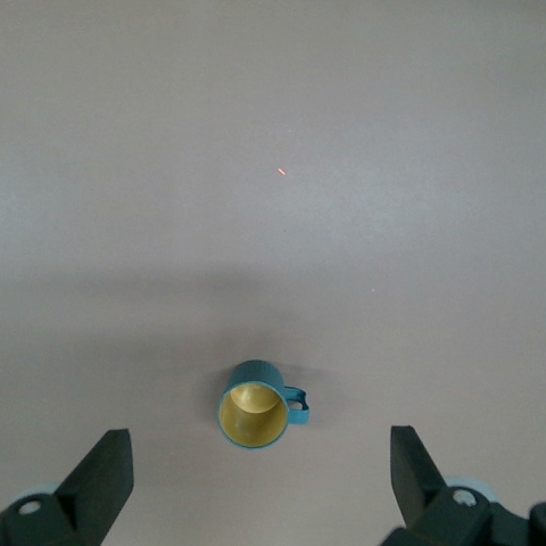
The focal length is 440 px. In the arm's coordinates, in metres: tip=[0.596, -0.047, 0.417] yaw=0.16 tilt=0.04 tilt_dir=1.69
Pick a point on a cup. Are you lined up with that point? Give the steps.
Cup: at (256, 414)
Spot straight below the gripper: (278, 296)
Offset right in the picture: about -0.031 m
Offset up in the picture: about -0.157 m
Picture right, in the arm's axes = (cos(yaw), sin(yaw)) = (cos(0.16), sin(0.16)) = (0.987, 0.159)
Picture up, in the arm's axes = (-sin(yaw), cos(yaw)) = (-0.159, 0.987)
Move = offset right * picture right + offset up * picture up = -0.031 * (0.987, 0.159) + (-0.157) * (-0.159, 0.987) = (-0.006, -0.160) m
Target = tip + move = (0.596, -0.047) + (-0.006, -0.160) = (0.590, -0.207) m
Length of the move = sqrt((-0.006)^2 + (-0.160)^2) = 0.160 m
Lined up (within 0.02 m)? 0.160 >= 0.02, so no
